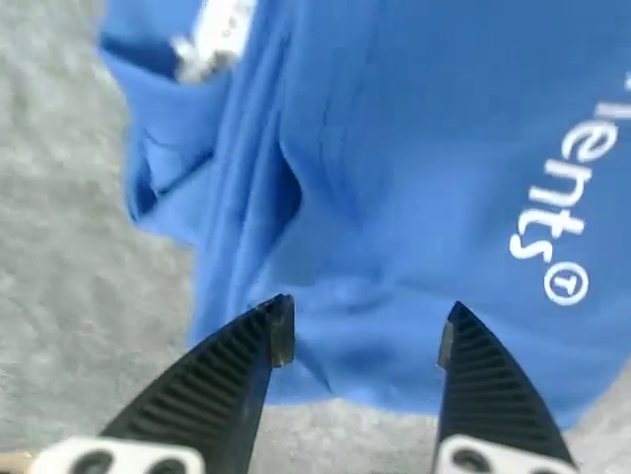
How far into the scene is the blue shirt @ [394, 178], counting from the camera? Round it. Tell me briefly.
0.14 meters, roughly.
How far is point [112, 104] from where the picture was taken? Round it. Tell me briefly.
Close to 0.12 meters.
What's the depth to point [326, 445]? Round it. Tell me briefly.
It's about 0.23 meters away.
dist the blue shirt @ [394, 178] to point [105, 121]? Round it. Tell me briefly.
About 0.09 meters, straight-line.
